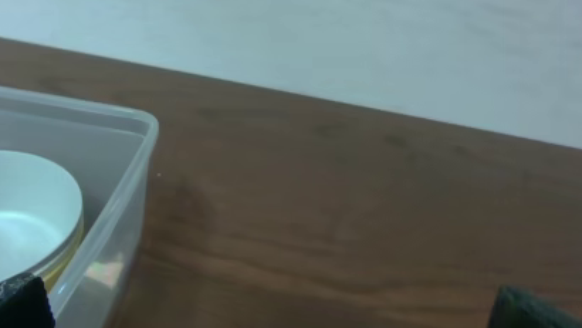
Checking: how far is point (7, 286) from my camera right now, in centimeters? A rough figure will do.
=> 8 centimeters
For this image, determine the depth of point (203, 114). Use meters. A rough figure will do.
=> 0.53 meters
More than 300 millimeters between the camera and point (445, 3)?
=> yes
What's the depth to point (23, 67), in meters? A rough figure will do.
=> 0.55 meters
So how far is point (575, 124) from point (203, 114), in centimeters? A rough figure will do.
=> 47 centimeters
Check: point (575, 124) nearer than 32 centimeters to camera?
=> no
